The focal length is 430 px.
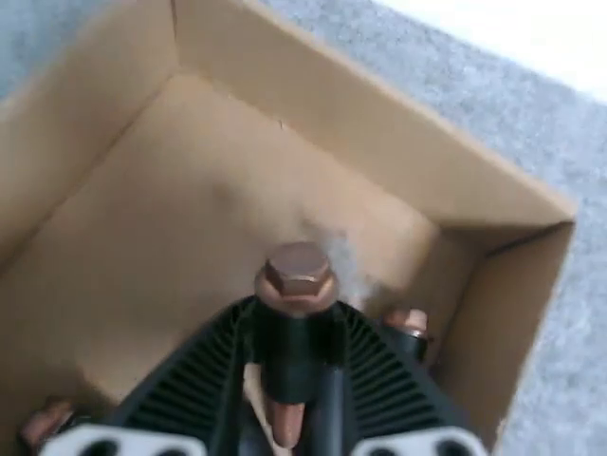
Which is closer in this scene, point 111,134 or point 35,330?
point 35,330

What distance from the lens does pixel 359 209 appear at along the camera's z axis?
0.614 ft

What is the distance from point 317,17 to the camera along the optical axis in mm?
216

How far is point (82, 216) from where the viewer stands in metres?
0.163

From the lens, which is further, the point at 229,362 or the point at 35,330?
the point at 35,330

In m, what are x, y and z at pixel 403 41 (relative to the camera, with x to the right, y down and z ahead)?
(0.046, -0.097, 0.222)

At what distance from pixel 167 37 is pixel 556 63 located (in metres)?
0.193

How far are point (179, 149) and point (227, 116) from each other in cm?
2.6

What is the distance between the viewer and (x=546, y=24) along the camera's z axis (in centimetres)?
20.6

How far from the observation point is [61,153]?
148 mm

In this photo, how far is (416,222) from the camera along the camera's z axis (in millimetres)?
190

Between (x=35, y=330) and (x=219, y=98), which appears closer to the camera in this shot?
(x=35, y=330)

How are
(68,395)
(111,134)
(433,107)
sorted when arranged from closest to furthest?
(68,395) → (111,134) → (433,107)

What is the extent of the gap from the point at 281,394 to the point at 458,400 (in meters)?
0.064

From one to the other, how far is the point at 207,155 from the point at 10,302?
89mm

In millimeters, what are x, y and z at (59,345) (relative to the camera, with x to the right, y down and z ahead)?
(-89, 41, 150)

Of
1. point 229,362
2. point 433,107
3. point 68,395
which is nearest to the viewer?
point 229,362

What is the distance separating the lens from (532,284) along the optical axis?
5.71 inches

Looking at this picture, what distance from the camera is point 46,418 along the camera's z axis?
13.6 centimetres

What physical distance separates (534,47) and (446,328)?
15.2 centimetres

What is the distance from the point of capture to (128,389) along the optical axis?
0.151 metres

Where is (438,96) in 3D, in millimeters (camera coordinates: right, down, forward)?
(62, -66, 216)

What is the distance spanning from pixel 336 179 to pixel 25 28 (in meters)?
0.149
